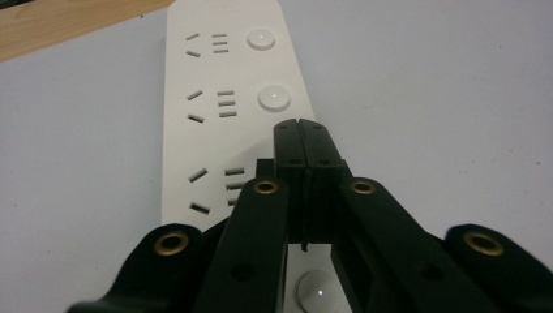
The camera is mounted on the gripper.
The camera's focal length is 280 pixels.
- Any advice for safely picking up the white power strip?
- Keep metal out of the slots
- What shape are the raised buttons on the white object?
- The raised buttons are round.
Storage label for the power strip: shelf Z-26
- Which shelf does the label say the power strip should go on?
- Shelf Z-26
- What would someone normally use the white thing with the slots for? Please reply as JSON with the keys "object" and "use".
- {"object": "power strip", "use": "supplying electricity to several plugged-in devices"}
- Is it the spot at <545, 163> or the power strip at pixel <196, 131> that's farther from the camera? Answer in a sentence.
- Depth comparison of the spot at <545, 163> and the power strip at pixel <196, 131>: the farther is the spot at <545, 163>.
